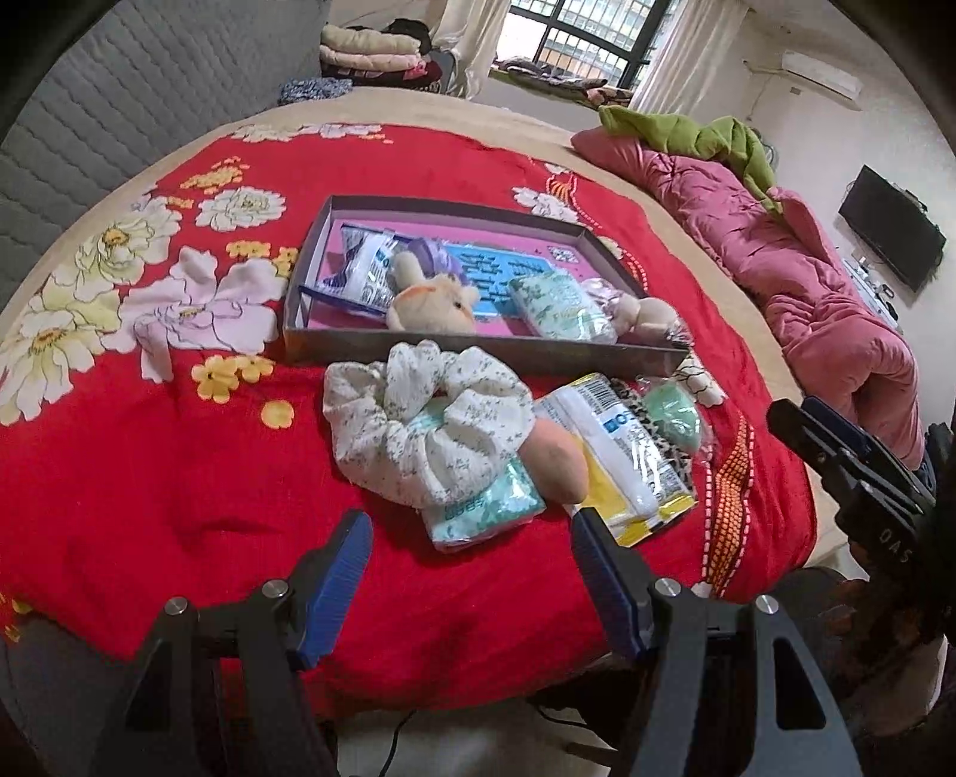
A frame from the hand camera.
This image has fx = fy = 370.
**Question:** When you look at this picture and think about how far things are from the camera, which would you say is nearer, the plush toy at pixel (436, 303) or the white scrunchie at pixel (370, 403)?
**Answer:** That's the white scrunchie.

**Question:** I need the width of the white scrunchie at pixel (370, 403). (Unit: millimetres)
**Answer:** I'd say 99 mm.

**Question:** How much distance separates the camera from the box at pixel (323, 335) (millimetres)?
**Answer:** Roughly 184 mm from the viewpoint.

